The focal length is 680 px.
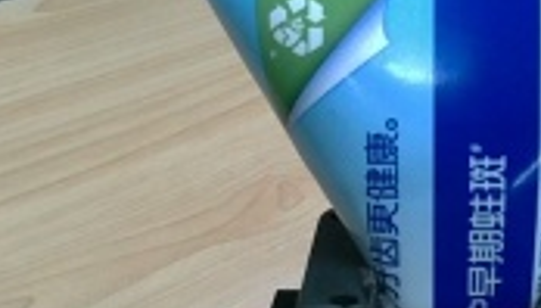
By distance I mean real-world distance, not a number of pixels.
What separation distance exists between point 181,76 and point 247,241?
100mm

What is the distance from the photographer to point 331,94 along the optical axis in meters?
0.08

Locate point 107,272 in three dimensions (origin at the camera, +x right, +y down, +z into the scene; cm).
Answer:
(-6.0, 4.5, 26.5)

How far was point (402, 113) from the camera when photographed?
0.08 m

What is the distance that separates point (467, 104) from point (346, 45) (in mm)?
15

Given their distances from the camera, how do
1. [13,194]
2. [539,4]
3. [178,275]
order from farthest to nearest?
[13,194] → [178,275] → [539,4]

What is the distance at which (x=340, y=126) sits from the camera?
80mm

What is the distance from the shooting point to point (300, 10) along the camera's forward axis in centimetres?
7.9

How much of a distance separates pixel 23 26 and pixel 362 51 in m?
0.31

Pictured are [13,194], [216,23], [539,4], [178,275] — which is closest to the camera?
[539,4]

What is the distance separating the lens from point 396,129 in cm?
7.8

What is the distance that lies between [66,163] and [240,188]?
0.242ft

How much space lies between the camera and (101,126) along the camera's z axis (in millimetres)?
315

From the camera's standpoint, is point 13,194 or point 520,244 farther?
point 13,194

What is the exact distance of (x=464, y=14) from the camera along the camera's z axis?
7.4 cm

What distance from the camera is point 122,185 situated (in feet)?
0.96

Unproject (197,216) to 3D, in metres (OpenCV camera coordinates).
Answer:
(-0.028, 0.026, 0.280)

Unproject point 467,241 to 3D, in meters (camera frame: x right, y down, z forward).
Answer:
(0.024, 0.010, 0.079)

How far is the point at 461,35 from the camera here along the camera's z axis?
0.07 meters

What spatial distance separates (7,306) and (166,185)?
0.07 metres

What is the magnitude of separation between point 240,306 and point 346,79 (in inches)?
7.35

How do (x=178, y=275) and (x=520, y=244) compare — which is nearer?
(x=520, y=244)

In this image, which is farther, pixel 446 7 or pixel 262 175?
pixel 262 175
